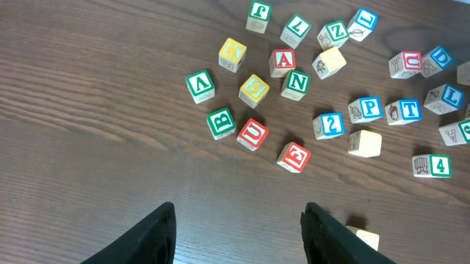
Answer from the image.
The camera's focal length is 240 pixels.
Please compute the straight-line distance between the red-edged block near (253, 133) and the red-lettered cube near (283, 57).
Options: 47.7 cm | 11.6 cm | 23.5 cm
11.6 cm
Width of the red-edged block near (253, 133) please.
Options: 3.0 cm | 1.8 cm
3.0 cm
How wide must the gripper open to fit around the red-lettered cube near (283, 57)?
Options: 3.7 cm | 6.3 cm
3.7 cm
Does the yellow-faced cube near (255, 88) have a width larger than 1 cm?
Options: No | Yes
Yes
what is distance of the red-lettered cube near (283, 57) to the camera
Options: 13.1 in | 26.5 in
13.1 in
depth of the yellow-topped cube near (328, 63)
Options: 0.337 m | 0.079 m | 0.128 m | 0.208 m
0.337 m
